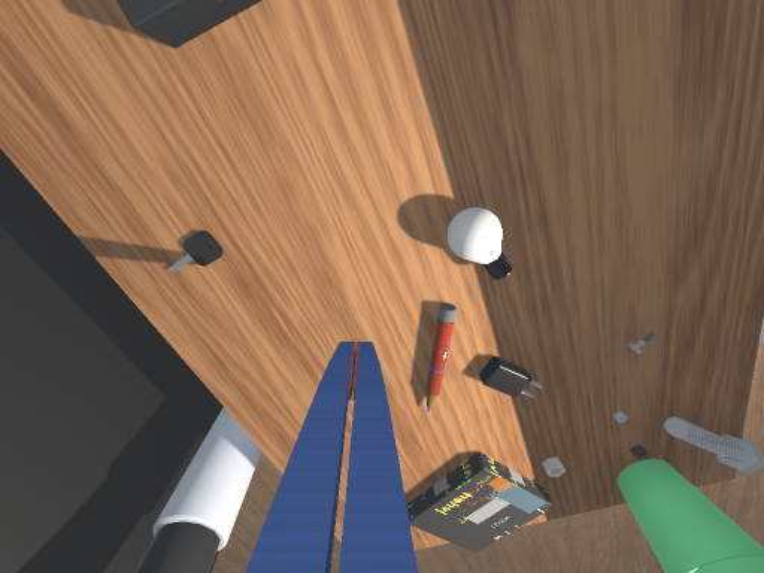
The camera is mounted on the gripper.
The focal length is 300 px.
Query: In camera terms, does the TCP go up or down to point at the key?
Result: up
Query: How far is the bulb laterally from where the fingertips are?
Result: right: 7.9cm
Query: Camera view: the box at (478,503) left or right of the gripper?
Result: right
Query: how far r the fingers from the plug
Result: 17.4cm
